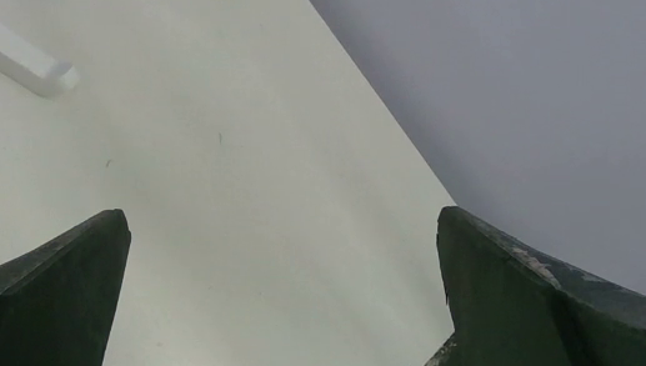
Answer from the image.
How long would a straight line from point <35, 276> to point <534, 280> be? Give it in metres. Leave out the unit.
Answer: 0.086
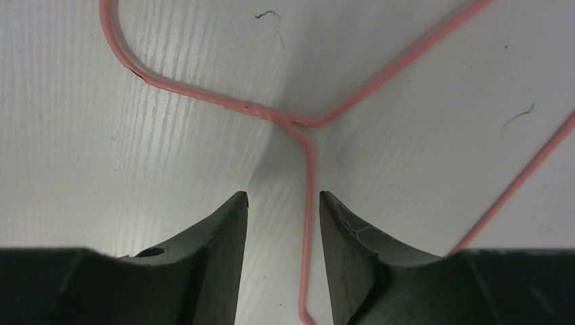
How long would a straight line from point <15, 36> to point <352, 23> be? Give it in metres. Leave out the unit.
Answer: 0.148
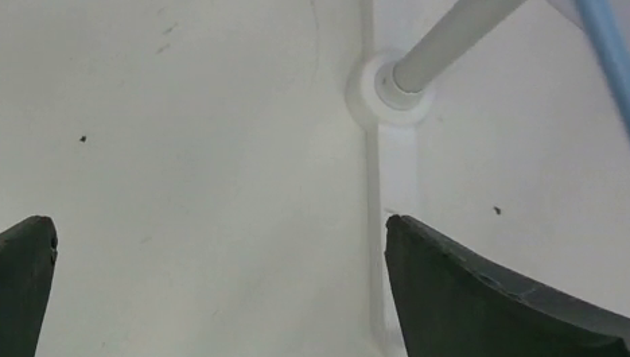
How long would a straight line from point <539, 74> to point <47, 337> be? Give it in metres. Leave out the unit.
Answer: 0.417
